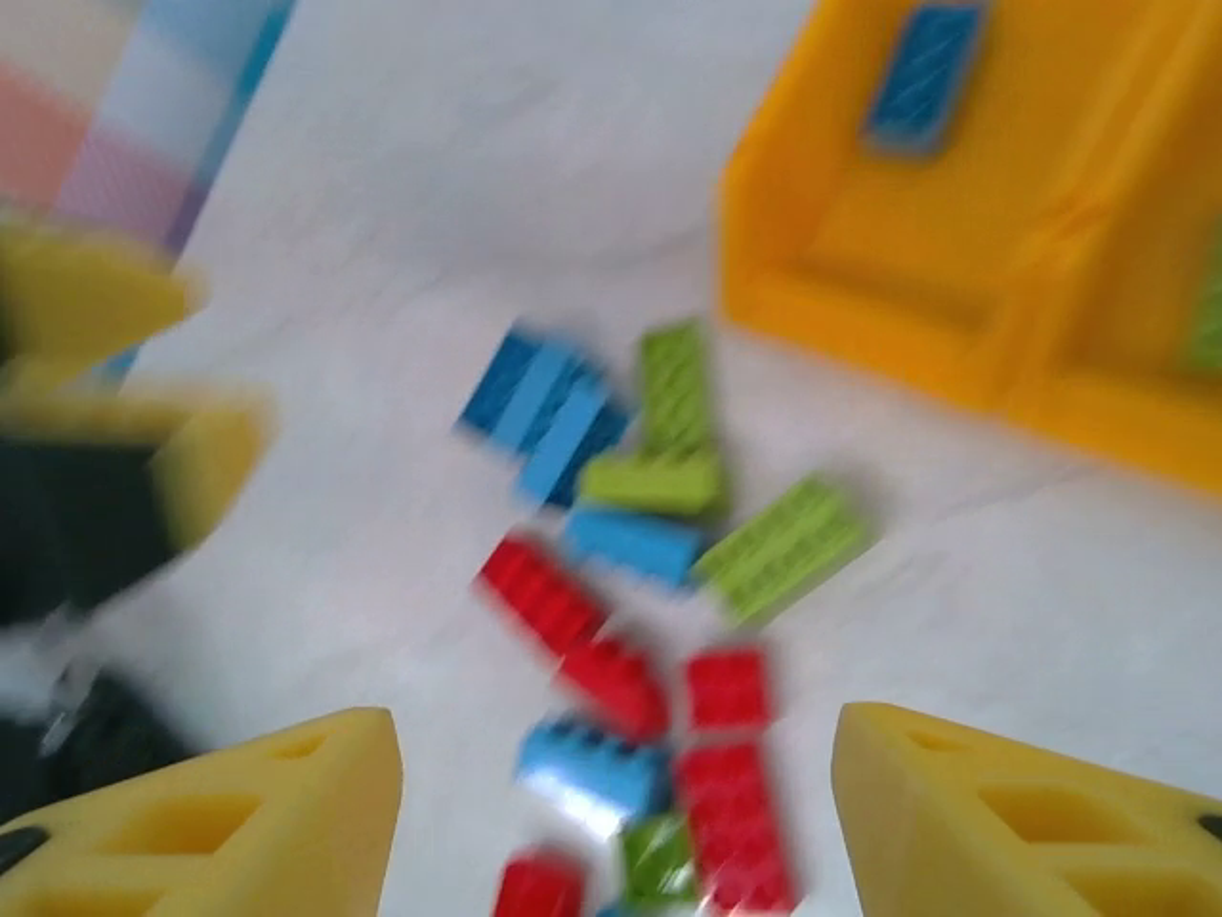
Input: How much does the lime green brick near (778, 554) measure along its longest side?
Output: 6.1 centimetres
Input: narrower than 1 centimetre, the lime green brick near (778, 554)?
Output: no
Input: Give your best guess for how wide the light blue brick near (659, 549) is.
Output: 2.3 centimetres
